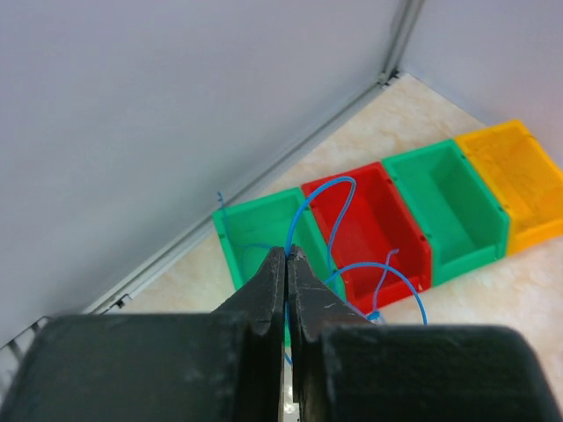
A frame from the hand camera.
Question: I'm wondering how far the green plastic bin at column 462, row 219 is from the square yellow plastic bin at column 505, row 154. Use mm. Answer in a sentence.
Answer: Between the square yellow plastic bin at column 505, row 154 and the green plastic bin at column 462, row 219, the distance is 135 mm.

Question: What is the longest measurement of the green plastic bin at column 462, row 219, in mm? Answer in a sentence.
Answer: The object referred to as the green plastic bin at column 462, row 219 is roughly 179 mm long.

